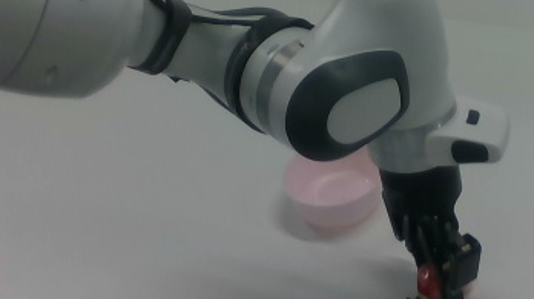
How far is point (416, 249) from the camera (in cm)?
92.9
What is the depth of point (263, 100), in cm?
73.9
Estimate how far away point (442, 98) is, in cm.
80.0
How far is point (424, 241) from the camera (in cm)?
87.5
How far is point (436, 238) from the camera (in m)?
0.866
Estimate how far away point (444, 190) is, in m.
0.842
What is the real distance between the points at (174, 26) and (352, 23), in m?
0.143
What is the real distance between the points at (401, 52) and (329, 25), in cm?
6.3
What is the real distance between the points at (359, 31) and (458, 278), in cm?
27.3
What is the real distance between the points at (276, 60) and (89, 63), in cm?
18.9
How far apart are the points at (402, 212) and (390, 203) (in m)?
0.015
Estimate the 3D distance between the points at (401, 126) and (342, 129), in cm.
8.7
